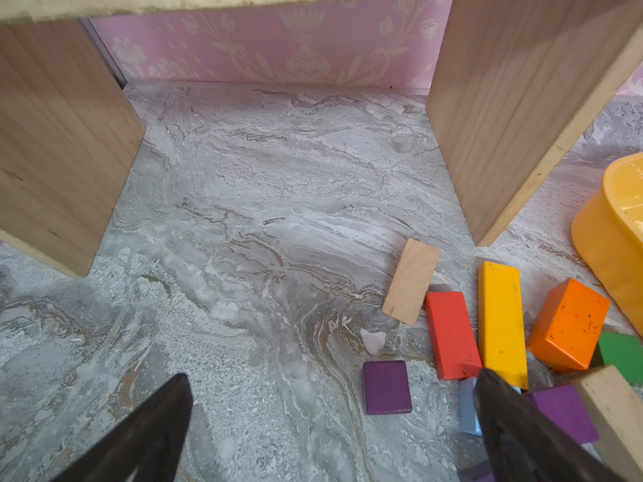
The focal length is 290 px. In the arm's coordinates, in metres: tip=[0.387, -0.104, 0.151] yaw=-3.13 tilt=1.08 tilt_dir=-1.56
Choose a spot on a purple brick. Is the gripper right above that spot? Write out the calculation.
Purple brick: pixel (386, 390)
Spot straight below the gripper: (332, 411)
Offset right in the image ≈ 0.036 m
Offset up in the image ≈ 0.010 m
Image right, in the arm's axes = (cos(yaw), sin(yaw)) = (cos(-3.13), sin(-3.13)) = (-1.000, -0.012)
Image up, in the arm's axes = (-sin(yaw), cos(yaw)) = (0.012, -1.000)
Move = offset right × image right + offset up × image up = 0.036 × (-1.000, -0.012) + 0.010 × (0.012, -1.000) = (-0.036, -0.010) m
Goal = tip + move = (0.387, -0.104) + (-0.036, -0.010) = (0.351, -0.114) m
Distance to move = √((-0.036)² + (-0.010)²) = 0.037 m
Lined up (within 0.02 m)? 0.037 ≥ 0.02, so no
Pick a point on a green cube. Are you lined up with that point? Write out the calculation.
Green cube: pixel (617, 350)
Spot straight below the gripper: (332, 411)
Offset right in the image ≈ 0.210 m
Offset up in the image ≈ 0.035 m
Image right, in the arm's axes = (cos(yaw), sin(yaw)) = (cos(-3.13), sin(-3.13)) = (-1.000, -0.012)
Image up, in the arm's axes = (-sin(yaw), cos(yaw)) = (0.012, -1.000)
Move = offset right × image right + offset up × image up = 0.210 × (-1.000, -0.012) + 0.035 × (0.012, -1.000) = (-0.210, -0.038) m
Goal = tip + move = (0.387, -0.104) + (-0.210, -0.038) = (0.177, -0.142) m
Distance to move = √((-0.210)² + (-0.038)²) = 0.213 m
Lined up (within 0.02 m)? 0.213 ≥ 0.02, so no
